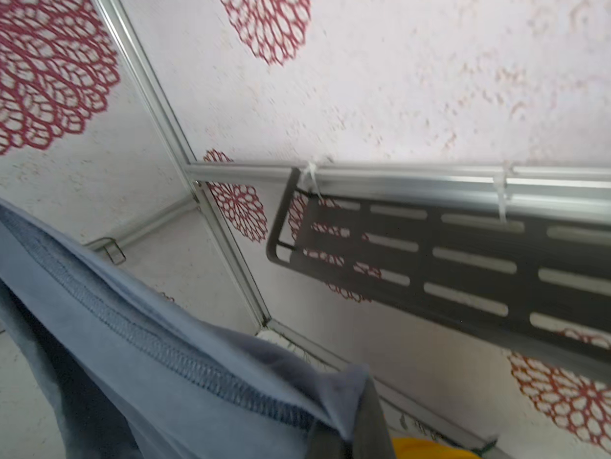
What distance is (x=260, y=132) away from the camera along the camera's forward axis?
52.3cm

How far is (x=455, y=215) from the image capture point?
0.976 ft

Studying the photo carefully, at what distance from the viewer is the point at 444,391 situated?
52.1 cm

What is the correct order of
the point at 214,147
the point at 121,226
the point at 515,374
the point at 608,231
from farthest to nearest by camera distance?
the point at 121,226 > the point at 214,147 > the point at 515,374 > the point at 608,231

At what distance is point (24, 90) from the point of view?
607 mm

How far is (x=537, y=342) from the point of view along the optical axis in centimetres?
22.2

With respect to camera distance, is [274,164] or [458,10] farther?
[274,164]

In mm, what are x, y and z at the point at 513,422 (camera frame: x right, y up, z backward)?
(294, -254, -439)

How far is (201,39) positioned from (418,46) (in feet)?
1.199

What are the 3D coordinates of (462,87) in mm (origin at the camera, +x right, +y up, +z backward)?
(137, 116, -263)

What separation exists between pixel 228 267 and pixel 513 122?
2.466ft

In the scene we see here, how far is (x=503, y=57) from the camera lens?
0.229 meters

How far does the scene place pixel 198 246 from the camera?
32.62 inches

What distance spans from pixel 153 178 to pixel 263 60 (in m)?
0.424

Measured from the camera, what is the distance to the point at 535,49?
0.212 m

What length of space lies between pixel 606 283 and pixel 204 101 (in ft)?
1.970

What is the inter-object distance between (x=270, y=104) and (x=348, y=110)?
14.2cm

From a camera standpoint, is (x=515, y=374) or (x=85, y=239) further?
(x=85, y=239)

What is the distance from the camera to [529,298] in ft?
0.768

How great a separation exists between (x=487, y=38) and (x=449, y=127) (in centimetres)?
7.7

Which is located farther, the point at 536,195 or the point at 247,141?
the point at 247,141

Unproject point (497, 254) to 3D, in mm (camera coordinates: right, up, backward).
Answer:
(164, -20, -260)

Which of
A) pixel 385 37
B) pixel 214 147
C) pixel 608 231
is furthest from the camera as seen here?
pixel 214 147
